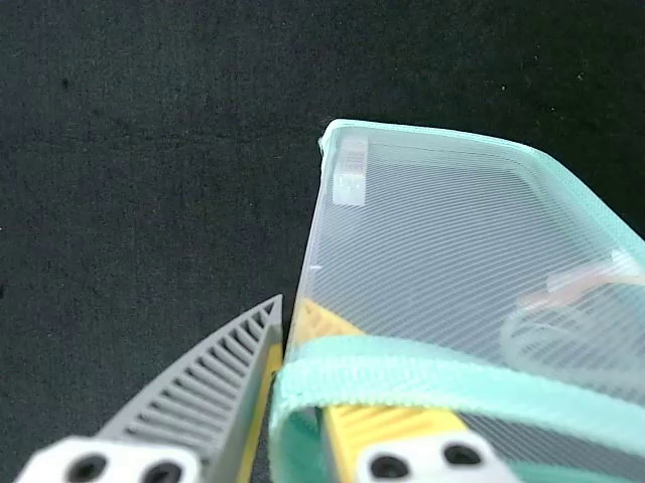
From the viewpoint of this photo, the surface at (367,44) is 302 millimetres away.
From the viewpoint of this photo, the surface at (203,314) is 305 millimetres away.
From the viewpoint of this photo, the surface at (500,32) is 289 millimetres away.
